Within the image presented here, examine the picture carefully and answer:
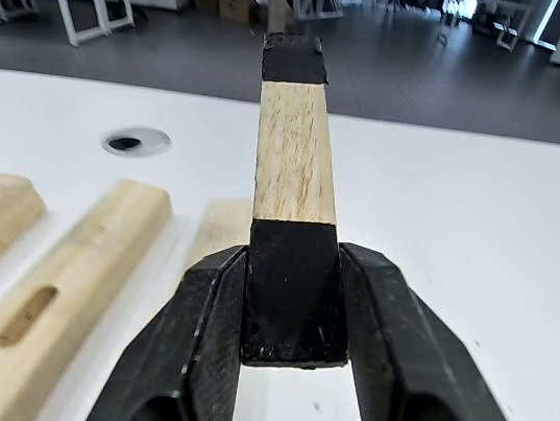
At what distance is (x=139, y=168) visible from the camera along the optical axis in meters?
0.28

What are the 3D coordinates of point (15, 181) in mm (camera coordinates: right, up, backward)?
(-164, 18, -206)

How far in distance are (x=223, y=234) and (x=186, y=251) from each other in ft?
0.09

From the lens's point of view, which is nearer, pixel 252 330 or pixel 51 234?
pixel 252 330

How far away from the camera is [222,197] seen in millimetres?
257

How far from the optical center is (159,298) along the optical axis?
0.590 ft

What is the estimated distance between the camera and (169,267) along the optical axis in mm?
197

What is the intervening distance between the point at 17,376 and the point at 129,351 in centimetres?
10.5

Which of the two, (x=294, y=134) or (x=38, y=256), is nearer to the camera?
(x=294, y=134)

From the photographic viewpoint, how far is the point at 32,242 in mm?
204

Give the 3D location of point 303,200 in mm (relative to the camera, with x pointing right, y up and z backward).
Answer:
(8, 3, -106)

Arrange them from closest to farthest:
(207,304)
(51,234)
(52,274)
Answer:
(207,304) < (52,274) < (51,234)

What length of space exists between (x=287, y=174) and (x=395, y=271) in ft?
0.18

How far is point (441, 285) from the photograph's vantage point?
204 millimetres

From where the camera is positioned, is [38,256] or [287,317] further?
[38,256]

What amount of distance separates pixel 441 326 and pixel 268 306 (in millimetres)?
44

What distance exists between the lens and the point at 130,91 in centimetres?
40.3

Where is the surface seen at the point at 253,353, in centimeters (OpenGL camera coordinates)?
(-0.7, -3.8, -8.1)

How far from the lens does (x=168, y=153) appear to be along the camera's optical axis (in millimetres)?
306

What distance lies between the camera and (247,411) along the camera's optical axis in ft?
0.45

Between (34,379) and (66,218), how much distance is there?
0.12 meters

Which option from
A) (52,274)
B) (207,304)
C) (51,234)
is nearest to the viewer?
(207,304)

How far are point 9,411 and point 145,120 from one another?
29.1 centimetres
